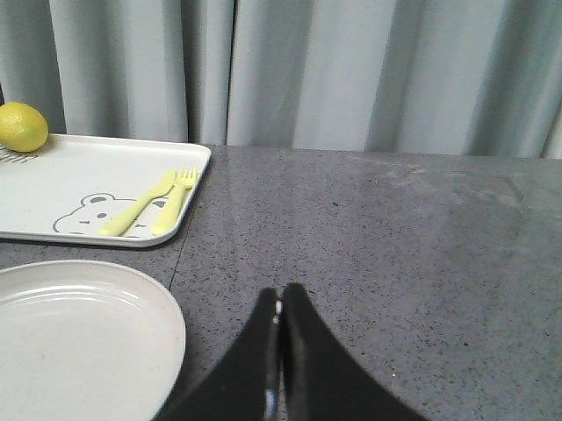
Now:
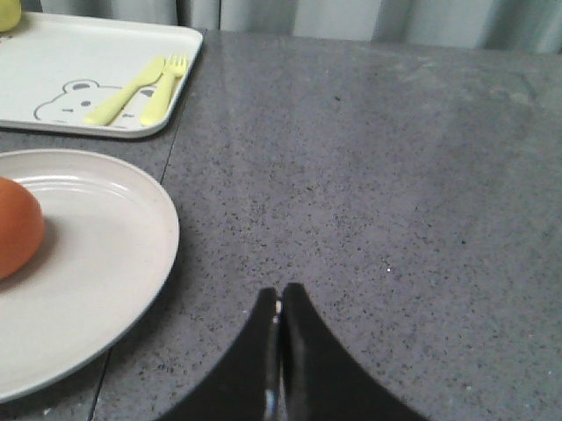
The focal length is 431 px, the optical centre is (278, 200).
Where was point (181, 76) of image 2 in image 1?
[191, 188]
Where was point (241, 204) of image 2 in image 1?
[245, 309]
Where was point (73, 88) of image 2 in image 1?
[90, 201]
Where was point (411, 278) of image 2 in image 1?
[417, 383]
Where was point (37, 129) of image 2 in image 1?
[55, 241]
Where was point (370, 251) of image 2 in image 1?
[374, 355]
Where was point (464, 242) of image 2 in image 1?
[466, 344]
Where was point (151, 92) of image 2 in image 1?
[163, 203]
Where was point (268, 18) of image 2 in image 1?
[269, 134]
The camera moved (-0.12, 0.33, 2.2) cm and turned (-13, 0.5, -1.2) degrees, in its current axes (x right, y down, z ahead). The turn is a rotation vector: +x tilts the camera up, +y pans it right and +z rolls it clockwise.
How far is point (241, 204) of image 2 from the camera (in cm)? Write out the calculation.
Match in image 1: (245, 309)
Lens distortion: small
With the camera's turn undone = (245, 309) rotated by (13, -0.5, 1.2) degrees = (241, 208)
Shift in y = 208 - 204 = 4 px, too small to triangulate
Estimated depth ≈ 34.6 cm
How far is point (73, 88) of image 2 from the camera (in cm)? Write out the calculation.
Match in image 1: (90, 201)
Lens distortion: small
With the camera's turn undone = (90, 201) rotated by (13, -0.5, 1.2) degrees = (81, 97)
Shift in y = 97 - 88 = 9 px, too small to triangulate
Estimated depth ≈ 45.3 cm
